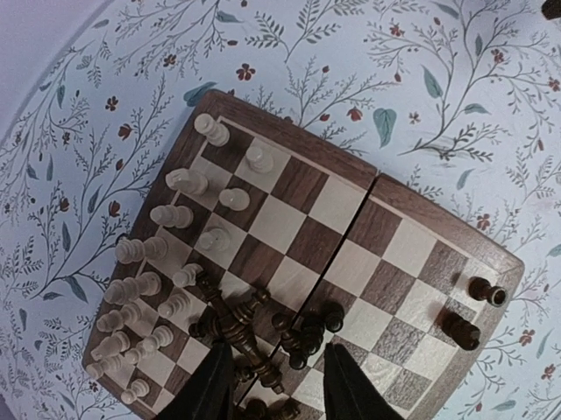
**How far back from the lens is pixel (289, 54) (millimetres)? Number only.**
236

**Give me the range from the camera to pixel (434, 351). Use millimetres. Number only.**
180

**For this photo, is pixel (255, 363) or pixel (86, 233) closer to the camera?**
pixel (255, 363)

